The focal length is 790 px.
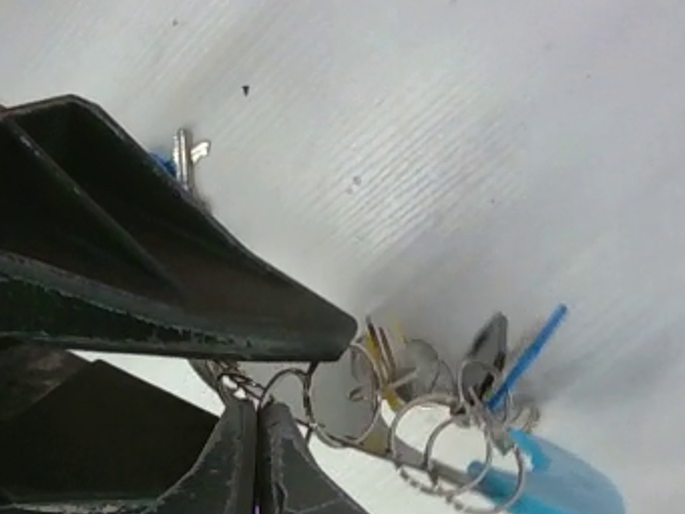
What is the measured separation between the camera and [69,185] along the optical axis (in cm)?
14.8

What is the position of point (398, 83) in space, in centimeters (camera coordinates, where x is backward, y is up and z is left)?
(-33.6, 7.1, -2.2)

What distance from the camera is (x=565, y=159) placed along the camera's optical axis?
31.5cm

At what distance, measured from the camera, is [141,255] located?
0.476 ft

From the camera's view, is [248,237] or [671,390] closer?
[671,390]

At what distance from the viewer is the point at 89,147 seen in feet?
0.546

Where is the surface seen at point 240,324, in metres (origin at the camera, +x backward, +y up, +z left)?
(-0.143, -0.012, 0.019)

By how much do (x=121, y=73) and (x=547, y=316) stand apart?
22.5cm

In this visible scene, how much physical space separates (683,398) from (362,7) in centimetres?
20.2

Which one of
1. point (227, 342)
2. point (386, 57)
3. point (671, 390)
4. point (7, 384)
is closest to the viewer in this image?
point (227, 342)

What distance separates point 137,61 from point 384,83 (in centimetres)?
12.2

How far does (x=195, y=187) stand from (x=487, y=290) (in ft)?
0.458

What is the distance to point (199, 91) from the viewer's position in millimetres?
363

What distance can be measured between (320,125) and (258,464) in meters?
0.249

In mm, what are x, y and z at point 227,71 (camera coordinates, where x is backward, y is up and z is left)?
(-360, 83, 52)

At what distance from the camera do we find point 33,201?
149 millimetres

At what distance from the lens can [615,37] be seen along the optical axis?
312 millimetres

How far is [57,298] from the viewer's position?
0.409 feet

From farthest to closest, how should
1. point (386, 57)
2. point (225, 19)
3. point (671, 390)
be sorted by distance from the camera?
point (225, 19) → point (386, 57) → point (671, 390)

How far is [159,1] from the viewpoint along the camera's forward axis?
1.220ft

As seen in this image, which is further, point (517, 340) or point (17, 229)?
point (517, 340)

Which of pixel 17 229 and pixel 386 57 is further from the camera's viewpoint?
pixel 386 57

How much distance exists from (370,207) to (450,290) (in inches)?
1.91
